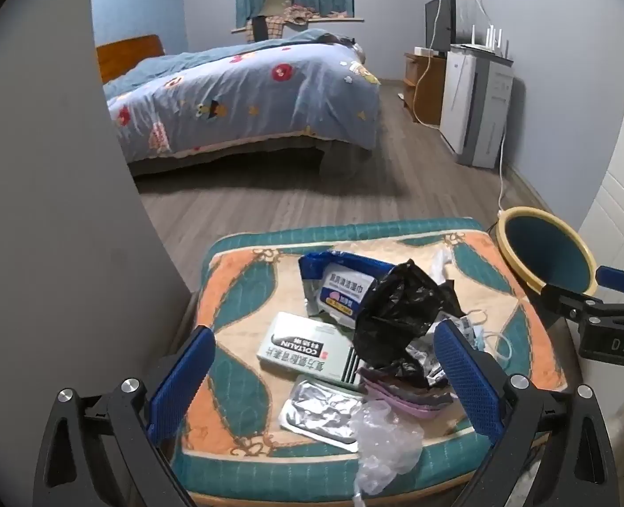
distance camera pixel (x=376, y=100)
[cm] Tell me briefly. 80.6 centimeters from the camera.
In this image, which is closer: pixel (x=145, y=97) or pixel (x=429, y=413)? Tell me briefly. That would be pixel (x=429, y=413).
I'd like the distance from the camera to pixel (x=353, y=212). [cm] Tell me briefly. 90.7 centimeters, roughly.
Would you say pixel (x=98, y=307) sits under 13 centimeters away from the camera? Return a boolean. false
Can you estimate how far pixel (x=145, y=97) is from pixel (x=353, y=212)? [cm] Tell me briefly. 109.5 centimeters
